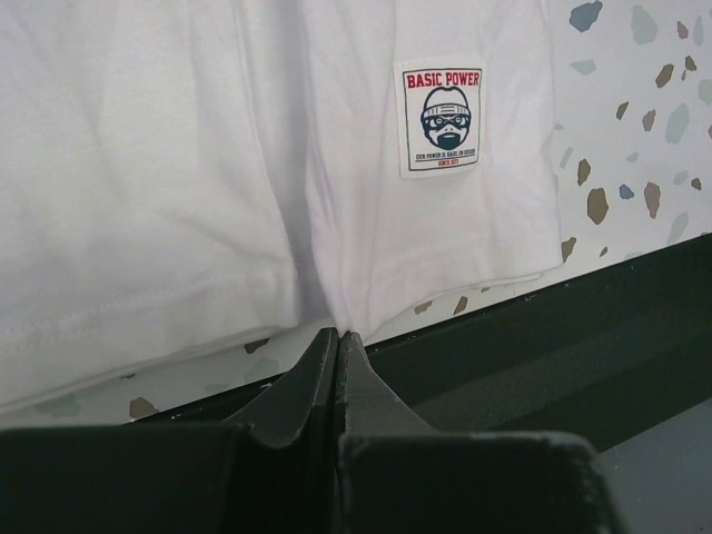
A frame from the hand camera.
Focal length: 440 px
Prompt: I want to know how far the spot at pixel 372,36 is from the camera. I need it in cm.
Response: 14.7 centimeters

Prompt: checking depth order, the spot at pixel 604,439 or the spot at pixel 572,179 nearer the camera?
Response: the spot at pixel 572,179

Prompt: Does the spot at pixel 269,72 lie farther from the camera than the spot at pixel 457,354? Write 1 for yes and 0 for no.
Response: 0

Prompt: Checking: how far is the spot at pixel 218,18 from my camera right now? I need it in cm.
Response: 14.1 centimeters

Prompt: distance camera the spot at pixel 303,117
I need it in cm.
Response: 15.8 centimeters

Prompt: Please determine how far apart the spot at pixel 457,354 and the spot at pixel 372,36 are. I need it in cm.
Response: 14.0 centimeters

